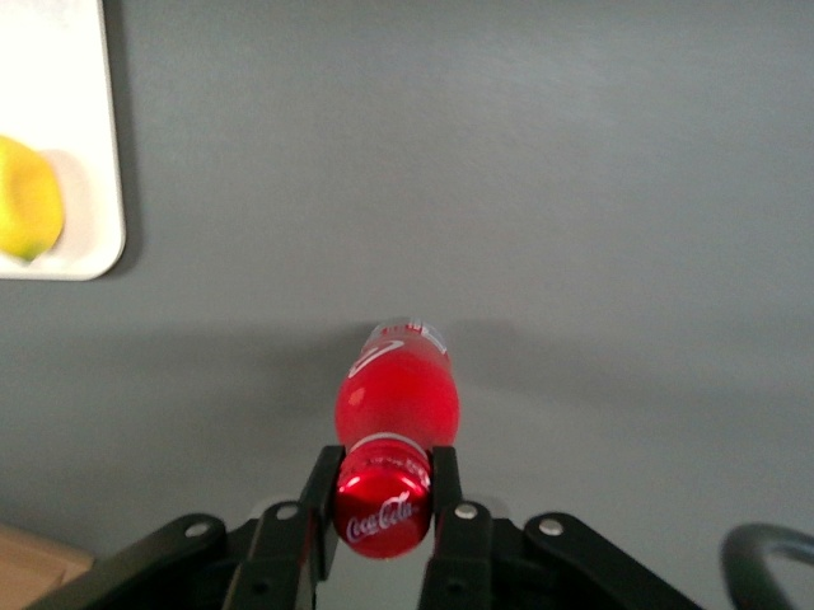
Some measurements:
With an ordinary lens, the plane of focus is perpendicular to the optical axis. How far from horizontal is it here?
around 12°
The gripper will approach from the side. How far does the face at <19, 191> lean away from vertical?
around 2°
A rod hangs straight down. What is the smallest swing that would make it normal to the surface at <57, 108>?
around 4°
